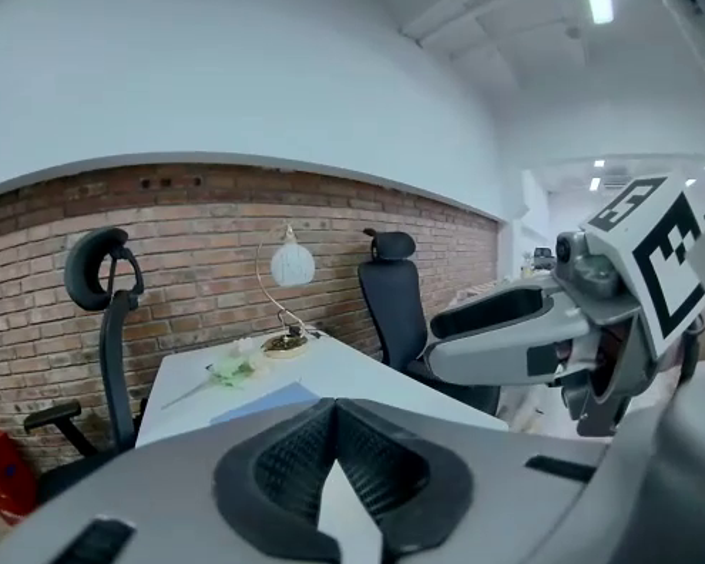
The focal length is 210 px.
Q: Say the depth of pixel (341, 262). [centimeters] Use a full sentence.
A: The camera's distance to pixel (341, 262) comes out to 105.1 cm.
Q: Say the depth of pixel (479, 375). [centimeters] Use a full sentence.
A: The camera's distance to pixel (479, 375) comes out to 11.1 cm.
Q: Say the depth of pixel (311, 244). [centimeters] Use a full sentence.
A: The camera's distance to pixel (311, 244) comes out to 94.5 cm.
